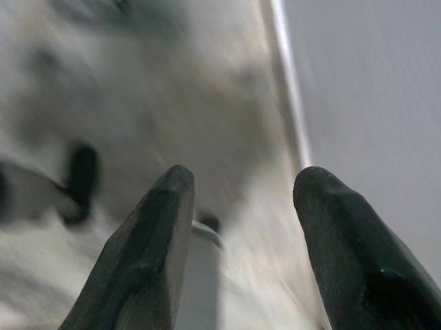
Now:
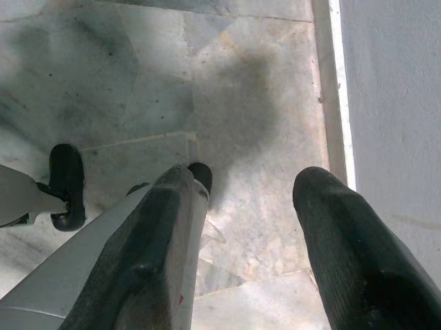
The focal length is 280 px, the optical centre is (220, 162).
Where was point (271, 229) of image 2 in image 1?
[241, 242]
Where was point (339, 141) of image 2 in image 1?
[297, 146]
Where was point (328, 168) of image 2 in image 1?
[293, 175]
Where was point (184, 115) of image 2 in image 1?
[146, 133]
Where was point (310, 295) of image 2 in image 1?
[287, 308]
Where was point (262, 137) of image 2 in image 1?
[224, 148]
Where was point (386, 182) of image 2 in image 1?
hidden
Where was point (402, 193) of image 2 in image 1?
hidden
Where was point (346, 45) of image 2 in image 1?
[291, 52]
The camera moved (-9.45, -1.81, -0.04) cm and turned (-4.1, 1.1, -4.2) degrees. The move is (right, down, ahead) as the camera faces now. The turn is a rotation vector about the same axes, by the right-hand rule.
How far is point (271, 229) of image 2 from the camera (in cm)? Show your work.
Same point in image 1: (241, 242)
Lens distortion: small
Without the rotation = (241, 242) rotated by (4.1, -1.1, 4.2) degrees = (230, 222)
Disparity in x = 230 − 271 = -41 px
Pixels from centre = 230 − 220 = 10 px
Depth = (focal length × move right − pixels from centre × move ahead) / disparity = (280 × (-9.45) − 10 × (-0.04)) / (-41) = (-2646 − (-0.4)) / (-41) = -2645.6 / (-41) = 64.5 cm
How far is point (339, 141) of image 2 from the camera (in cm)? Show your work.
Same point in image 1: (297, 146)
Lens distortion: small
Without the rotation = (297, 146) rotated by (4.1, -1.1, 4.2) degrees = (293, 131)
Disparity in x = 293 − 339 = -46 px
Pixels from centre = 293 − 220 = 73 px
Depth = (focal length × move right − pixels from centre × move ahead) / disparity = (280 × (-9.45) − 73 × (-0.04)) / (-46) = (-2646 − (-2.92)) / (-46) = -2643.08 / (-46) = 57.5 cm
